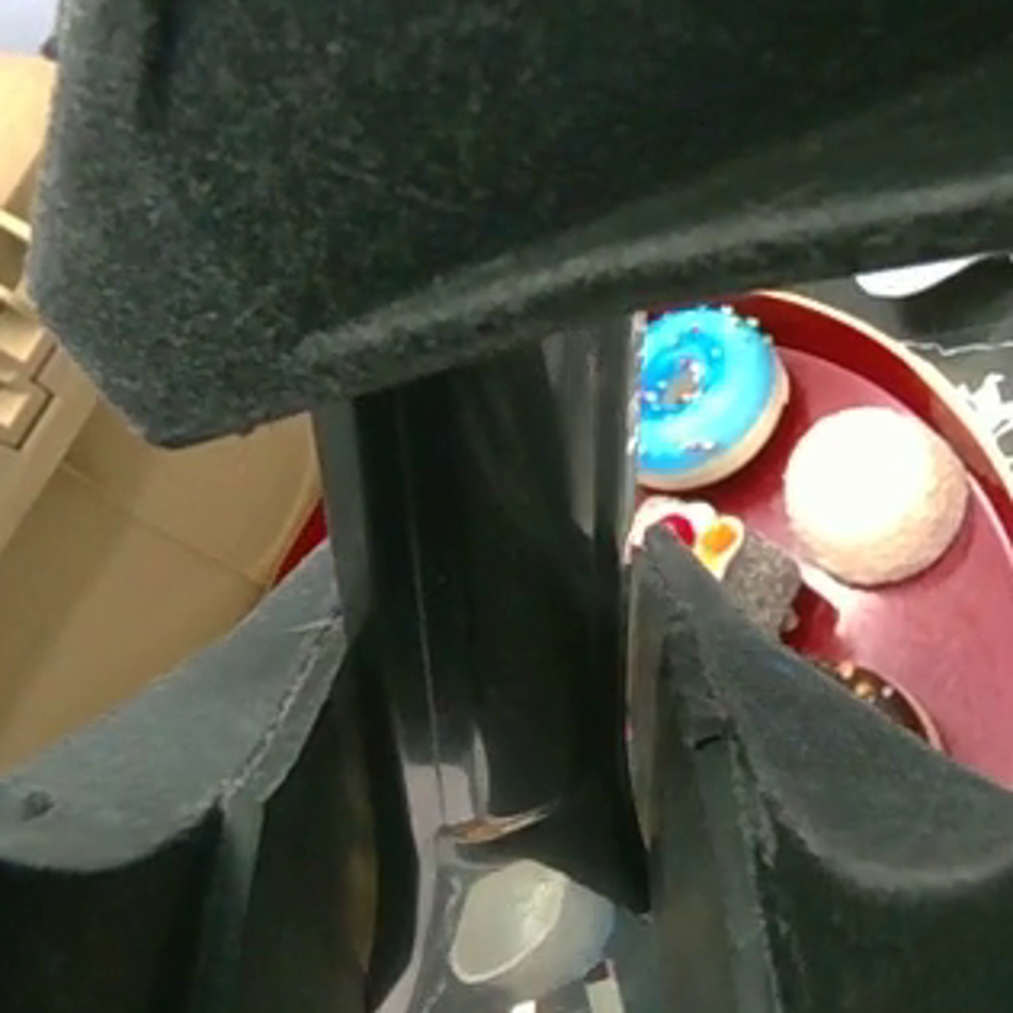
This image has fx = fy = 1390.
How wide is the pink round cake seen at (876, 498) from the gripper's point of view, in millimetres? 56
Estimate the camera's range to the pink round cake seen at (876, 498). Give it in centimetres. 42.8
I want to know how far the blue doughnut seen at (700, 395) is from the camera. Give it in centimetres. 47.5
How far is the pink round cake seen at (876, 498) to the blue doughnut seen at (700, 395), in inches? 2.9
